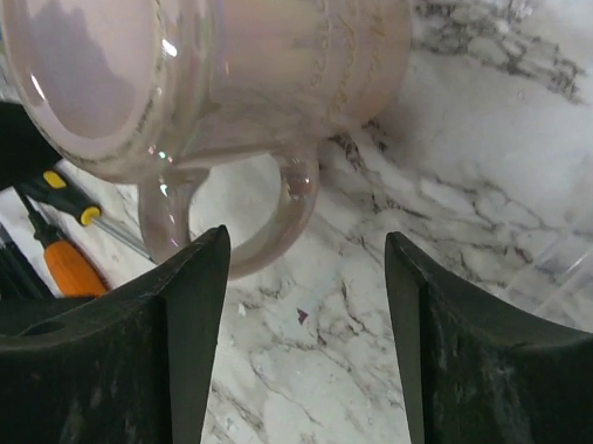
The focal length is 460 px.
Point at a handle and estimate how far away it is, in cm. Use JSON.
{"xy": [296, 210], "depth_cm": 17.1}
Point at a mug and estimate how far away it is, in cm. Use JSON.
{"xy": [214, 26], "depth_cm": 9.8}
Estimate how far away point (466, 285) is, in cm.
9.6
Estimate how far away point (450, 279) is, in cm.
9.9
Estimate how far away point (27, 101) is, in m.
0.129
